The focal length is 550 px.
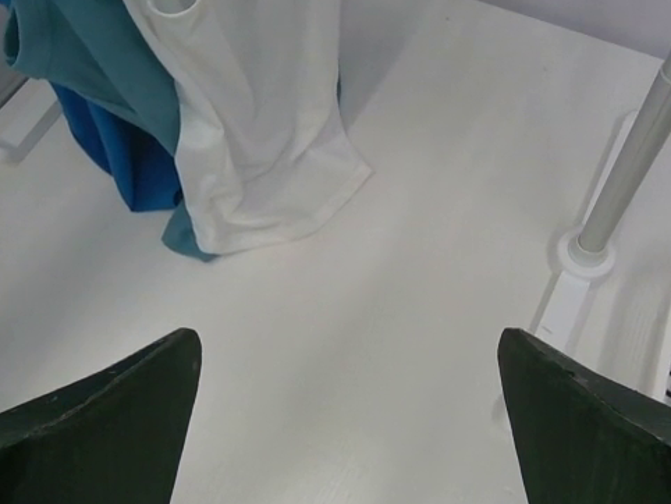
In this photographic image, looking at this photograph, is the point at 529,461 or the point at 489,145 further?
the point at 489,145

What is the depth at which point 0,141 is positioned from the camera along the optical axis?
0.640 meters

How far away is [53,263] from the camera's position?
23.21 inches

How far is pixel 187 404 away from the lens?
138 mm

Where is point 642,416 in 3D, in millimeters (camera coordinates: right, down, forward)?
(50, 27, 85)

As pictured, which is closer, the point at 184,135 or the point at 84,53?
the point at 84,53

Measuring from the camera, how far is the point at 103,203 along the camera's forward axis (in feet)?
2.025

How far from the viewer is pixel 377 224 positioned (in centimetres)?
57.2

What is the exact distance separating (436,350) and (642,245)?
0.237 meters

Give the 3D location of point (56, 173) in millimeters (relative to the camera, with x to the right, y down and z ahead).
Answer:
(-321, -90, 642)

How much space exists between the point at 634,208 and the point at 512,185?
126mm

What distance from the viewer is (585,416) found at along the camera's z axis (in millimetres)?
93

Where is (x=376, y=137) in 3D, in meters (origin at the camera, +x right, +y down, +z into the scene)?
(0.047, -0.130, 0.622)

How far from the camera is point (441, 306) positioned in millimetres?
525

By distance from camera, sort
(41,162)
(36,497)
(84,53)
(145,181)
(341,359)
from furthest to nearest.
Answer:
1. (41,162)
2. (145,181)
3. (341,359)
4. (84,53)
5. (36,497)

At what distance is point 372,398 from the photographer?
493 millimetres

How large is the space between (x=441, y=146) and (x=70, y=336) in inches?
17.18

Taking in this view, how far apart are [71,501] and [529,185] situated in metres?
0.561

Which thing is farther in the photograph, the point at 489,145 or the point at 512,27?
the point at 512,27

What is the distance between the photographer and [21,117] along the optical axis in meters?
0.658

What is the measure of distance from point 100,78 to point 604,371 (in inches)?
19.48

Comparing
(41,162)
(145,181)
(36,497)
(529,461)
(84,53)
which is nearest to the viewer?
(36,497)

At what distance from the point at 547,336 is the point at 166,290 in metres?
0.375
